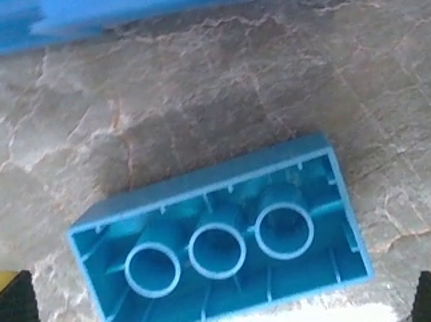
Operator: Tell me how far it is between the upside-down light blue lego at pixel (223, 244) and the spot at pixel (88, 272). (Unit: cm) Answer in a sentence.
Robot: The distance is about 3.2 centimeters.
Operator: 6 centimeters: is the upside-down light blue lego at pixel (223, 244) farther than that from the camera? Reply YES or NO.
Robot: YES
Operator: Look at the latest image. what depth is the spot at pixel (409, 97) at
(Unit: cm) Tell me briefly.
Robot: Estimated at 13.0 centimeters.
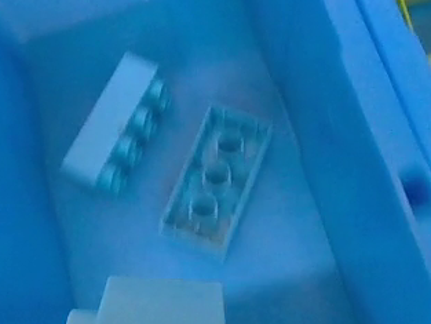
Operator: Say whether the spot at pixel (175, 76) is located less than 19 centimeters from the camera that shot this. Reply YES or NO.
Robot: NO
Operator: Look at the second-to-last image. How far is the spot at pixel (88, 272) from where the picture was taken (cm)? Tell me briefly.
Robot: 12.6 centimeters from the camera.
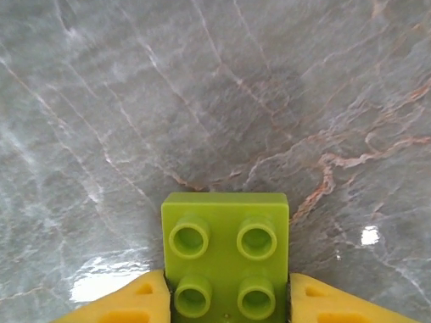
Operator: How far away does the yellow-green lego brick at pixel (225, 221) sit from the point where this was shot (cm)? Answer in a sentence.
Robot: That's 8.2 centimeters.
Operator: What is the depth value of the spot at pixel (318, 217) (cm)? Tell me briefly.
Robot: Roughly 9.5 centimeters.
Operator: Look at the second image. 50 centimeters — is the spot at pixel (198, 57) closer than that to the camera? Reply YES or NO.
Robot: YES
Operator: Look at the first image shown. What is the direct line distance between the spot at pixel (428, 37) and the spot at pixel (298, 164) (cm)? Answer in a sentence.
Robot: The distance is about 4.6 centimeters.
